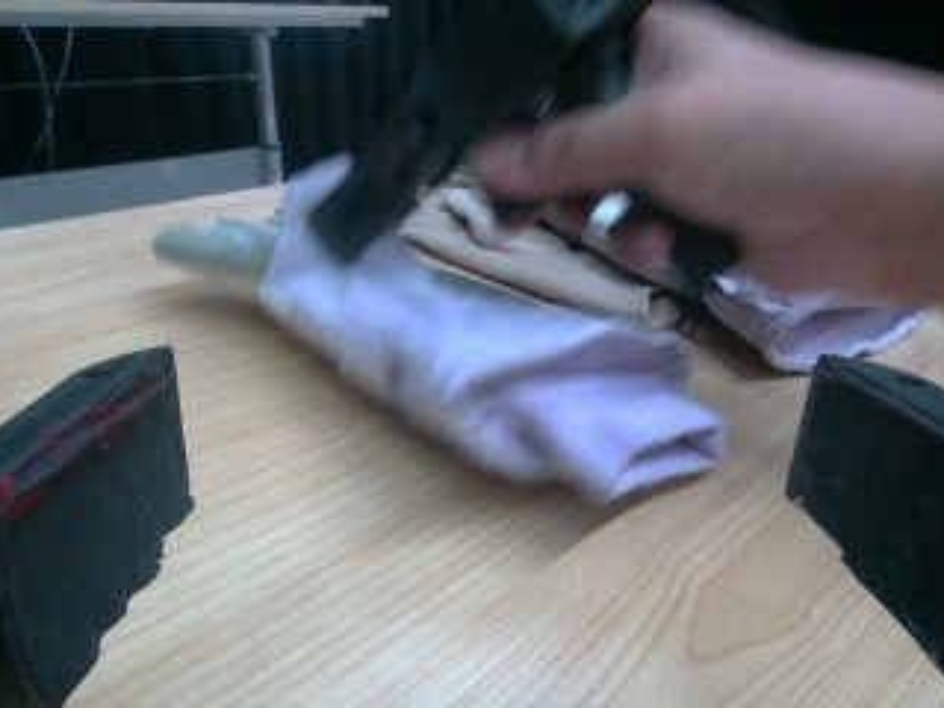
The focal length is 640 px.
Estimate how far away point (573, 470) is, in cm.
18.5
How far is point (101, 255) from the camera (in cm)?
39.0
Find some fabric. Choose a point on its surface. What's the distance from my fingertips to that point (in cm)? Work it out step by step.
Where the fingertips would meet: at (482, 397), depth ≈ 11.4 cm
Fabric: at (544, 387), depth ≈ 19.6 cm
Forward = object depth − fingertip depth = 19.6 − 11.4 = 8.2 cm
Right of the fingertips ≈ 2.6 cm
Down from the fingertips ≈ 0.3 cm
Total distance = √(forward² + right² + down²) = √(8.2² + 2.6² + 0.3²) = 8.6 cm
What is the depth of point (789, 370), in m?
0.272
